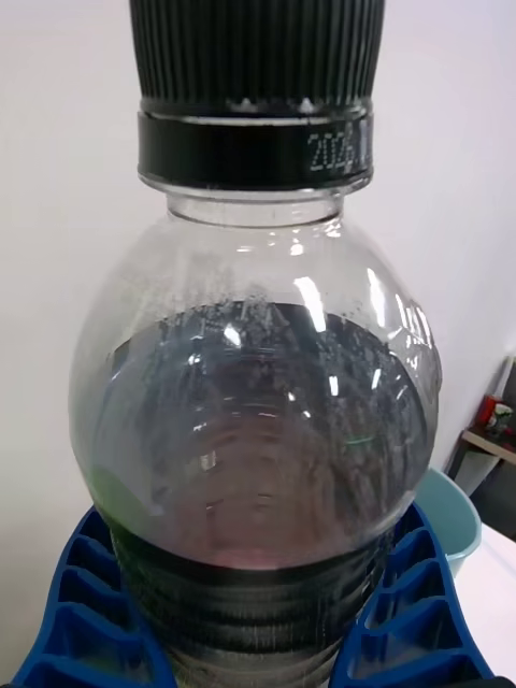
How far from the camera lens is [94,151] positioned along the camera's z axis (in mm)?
237

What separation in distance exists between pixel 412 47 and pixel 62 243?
0.401 meters

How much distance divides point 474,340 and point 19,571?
93.4 centimetres

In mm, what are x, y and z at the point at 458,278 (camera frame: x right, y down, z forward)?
(351, -117, 731)

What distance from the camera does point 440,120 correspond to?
505mm

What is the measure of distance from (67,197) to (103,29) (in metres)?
0.088

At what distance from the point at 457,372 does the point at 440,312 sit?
29.8cm

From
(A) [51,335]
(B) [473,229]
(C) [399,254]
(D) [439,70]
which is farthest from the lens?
(B) [473,229]

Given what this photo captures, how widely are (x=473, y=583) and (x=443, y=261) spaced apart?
474 millimetres

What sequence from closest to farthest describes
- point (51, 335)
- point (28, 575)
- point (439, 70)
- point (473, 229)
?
point (51, 335) → point (28, 575) → point (439, 70) → point (473, 229)

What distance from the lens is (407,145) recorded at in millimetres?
480

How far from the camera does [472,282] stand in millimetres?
781

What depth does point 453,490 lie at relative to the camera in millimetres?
402

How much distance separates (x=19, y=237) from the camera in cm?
22.6

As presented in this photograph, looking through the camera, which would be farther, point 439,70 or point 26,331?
point 439,70

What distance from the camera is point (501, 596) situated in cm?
57.7

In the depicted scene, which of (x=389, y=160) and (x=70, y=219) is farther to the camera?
(x=389, y=160)

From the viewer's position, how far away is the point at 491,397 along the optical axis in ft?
4.218

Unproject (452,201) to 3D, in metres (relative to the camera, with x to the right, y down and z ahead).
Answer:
(0.282, -0.209, 0.605)

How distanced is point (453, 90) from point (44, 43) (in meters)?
0.475

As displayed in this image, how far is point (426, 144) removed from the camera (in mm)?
506

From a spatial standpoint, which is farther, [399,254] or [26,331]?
[399,254]

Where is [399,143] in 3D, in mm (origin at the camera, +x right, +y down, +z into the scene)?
(159, -225, 466)
